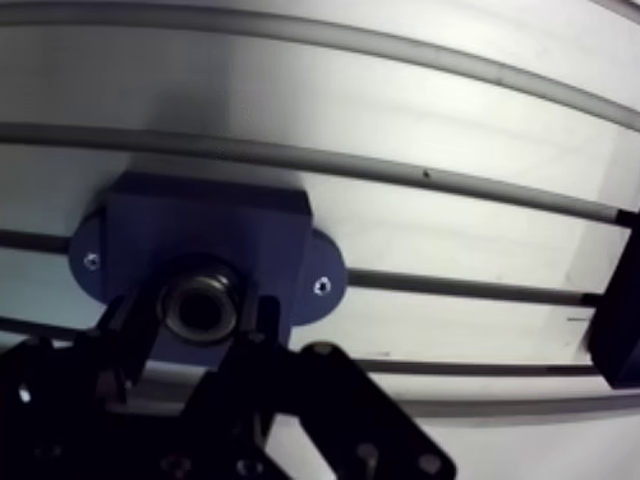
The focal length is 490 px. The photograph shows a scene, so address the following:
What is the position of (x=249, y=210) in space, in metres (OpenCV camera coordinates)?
(-0.025, -0.011, 0.173)

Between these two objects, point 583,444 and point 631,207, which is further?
point 583,444

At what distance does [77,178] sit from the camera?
0.18 metres

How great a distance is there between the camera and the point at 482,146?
0.642 feet

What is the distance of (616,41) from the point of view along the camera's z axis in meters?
0.18

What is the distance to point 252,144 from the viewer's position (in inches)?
7.50

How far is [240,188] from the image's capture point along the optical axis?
18.5 cm

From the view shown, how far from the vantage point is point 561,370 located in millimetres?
268

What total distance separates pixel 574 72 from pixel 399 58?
0.264ft

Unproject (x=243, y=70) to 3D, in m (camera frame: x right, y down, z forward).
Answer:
(-0.028, -0.063, 0.172)

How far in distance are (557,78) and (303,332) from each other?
0.536 ft

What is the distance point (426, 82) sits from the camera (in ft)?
0.60

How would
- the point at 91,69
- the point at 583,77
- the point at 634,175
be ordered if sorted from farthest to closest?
the point at 634,175 > the point at 583,77 > the point at 91,69

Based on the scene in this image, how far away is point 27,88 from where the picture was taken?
162 mm

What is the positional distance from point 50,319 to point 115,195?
0.09 m

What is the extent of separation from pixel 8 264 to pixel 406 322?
192 millimetres

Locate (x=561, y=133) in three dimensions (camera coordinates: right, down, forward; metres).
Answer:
(0.109, -0.048, 0.197)

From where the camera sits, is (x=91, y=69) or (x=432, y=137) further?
(x=432, y=137)

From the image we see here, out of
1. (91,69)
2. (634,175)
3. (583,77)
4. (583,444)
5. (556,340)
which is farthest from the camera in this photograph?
(583,444)

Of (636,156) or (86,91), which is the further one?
(636,156)

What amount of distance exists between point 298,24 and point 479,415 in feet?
0.73

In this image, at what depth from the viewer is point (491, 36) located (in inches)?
6.90

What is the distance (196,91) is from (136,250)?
6.4cm
